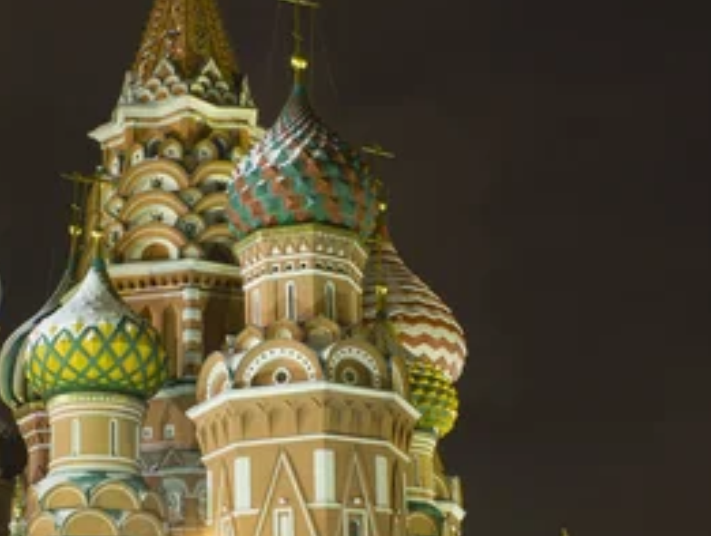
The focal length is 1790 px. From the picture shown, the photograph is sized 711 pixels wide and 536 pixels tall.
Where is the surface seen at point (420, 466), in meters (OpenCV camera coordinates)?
(1.73, 5.27, 47.44)

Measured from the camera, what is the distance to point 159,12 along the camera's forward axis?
5197 cm

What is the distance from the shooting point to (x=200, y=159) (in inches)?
1920

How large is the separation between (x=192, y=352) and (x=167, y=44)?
9.79 metres

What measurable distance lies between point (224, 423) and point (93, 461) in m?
4.82

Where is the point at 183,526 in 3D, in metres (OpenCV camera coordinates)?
(-4.14, 6.26, 42.84)

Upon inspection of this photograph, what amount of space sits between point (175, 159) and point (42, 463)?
355 inches

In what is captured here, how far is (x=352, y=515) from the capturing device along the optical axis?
38360mm

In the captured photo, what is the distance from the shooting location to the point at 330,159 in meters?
40.9

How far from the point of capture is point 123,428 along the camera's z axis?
43.1m

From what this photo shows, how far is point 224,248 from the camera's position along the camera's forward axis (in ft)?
157

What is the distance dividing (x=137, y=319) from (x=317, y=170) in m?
6.48

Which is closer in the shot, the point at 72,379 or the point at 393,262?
the point at 72,379

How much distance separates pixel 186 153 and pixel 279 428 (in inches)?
493

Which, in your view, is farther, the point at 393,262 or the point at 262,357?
the point at 393,262

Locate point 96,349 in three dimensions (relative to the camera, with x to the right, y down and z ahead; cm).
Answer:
(-624, 197, 4276)

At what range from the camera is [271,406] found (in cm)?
3879

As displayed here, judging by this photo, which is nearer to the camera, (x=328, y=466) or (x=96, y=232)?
(x=328, y=466)

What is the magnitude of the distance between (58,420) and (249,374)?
6601mm

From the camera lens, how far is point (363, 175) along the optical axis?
1637 inches

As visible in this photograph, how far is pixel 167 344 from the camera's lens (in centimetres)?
4650
